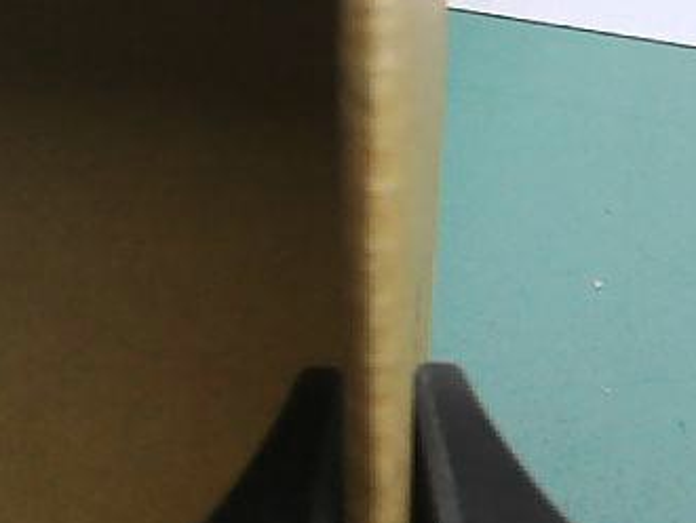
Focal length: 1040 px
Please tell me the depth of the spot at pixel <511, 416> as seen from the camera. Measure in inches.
approx. 18.0 inches
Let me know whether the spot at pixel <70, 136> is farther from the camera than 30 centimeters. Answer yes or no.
no
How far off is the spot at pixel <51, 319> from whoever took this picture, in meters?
approx. 0.175 meters
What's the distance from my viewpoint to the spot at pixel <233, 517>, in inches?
approx. 3.5 inches
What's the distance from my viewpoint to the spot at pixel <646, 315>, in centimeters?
approx. 48.0 centimeters
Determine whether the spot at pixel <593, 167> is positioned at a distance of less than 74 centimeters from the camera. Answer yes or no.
yes
